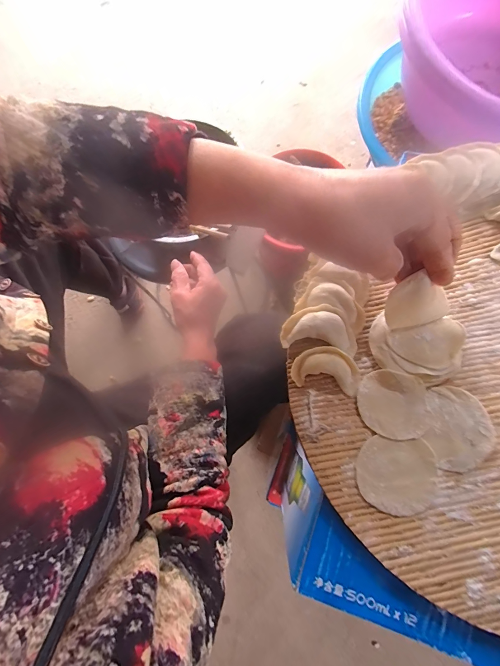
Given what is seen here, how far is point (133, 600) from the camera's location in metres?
0.183

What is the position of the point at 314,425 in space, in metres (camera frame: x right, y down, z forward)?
(0.053, 0.077, 0.260)

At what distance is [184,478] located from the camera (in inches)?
13.07

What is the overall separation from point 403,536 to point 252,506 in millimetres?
734

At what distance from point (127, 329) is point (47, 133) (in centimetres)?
85.0

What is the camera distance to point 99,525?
0.194m

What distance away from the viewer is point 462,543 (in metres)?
0.236

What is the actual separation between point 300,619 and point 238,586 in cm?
18.3

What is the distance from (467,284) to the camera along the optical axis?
0.276m

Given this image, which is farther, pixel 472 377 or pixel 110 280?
pixel 110 280

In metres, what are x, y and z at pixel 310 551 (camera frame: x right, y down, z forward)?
(0.049, 0.177, 0.253)

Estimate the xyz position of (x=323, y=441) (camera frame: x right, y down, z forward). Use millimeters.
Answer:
(61, 89, 257)

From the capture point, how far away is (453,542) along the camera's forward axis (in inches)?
9.32

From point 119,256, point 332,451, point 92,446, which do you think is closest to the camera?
point 92,446

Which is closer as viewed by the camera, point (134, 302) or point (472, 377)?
point (472, 377)

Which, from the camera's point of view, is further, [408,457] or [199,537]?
[199,537]

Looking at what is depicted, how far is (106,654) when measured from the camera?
15.0 centimetres

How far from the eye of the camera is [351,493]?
0.815ft

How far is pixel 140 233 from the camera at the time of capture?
0.224m

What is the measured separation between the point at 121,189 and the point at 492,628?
391 millimetres

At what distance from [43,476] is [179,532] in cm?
14.4

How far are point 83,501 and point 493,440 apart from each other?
0.984ft

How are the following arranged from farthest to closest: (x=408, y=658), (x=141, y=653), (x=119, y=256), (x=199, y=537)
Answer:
(x=408, y=658) → (x=119, y=256) → (x=199, y=537) → (x=141, y=653)
